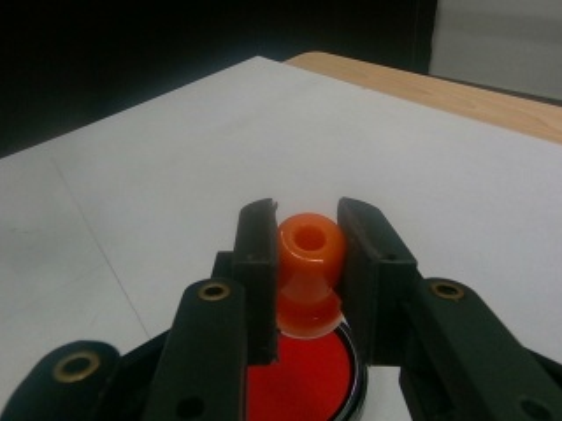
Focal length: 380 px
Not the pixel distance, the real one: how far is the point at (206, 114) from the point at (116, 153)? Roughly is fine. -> ~0.10 metres
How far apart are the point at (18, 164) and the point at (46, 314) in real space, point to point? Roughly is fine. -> ~0.23 metres
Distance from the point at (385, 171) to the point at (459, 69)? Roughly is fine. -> ~1.51 metres
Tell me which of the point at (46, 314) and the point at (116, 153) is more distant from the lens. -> The point at (116, 153)
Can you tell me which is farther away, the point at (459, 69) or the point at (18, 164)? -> The point at (459, 69)
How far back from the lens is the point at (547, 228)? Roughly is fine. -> ~0.22 metres
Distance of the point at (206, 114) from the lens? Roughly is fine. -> ~0.41 metres
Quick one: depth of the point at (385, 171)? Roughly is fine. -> ~0.29 metres
